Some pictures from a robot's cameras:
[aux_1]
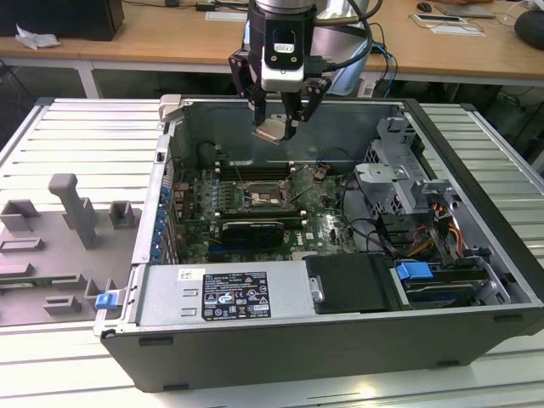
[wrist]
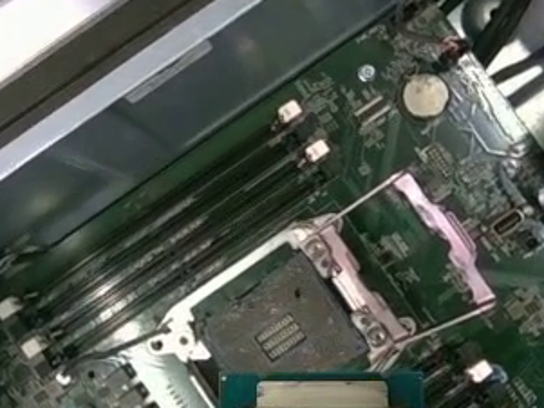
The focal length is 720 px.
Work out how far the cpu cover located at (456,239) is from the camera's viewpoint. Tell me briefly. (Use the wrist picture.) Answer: The camera is 315 mm from the cpu cover located at (456,239).
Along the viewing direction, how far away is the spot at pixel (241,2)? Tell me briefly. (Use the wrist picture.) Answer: Depth: 174 mm.
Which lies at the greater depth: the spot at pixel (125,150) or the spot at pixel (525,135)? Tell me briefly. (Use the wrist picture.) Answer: the spot at pixel (525,135)
